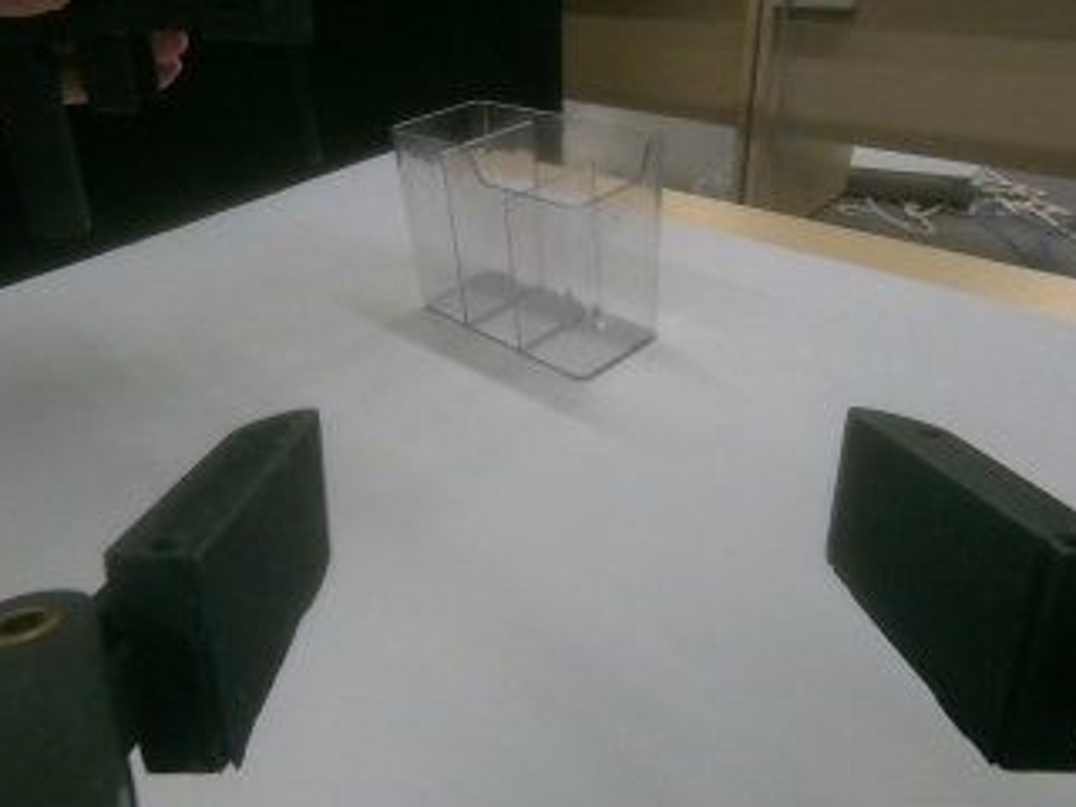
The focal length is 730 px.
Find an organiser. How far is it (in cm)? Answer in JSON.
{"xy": [532, 237], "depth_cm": 32.3}
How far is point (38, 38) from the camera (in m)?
0.252
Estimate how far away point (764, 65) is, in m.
1.632
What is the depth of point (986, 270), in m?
0.445
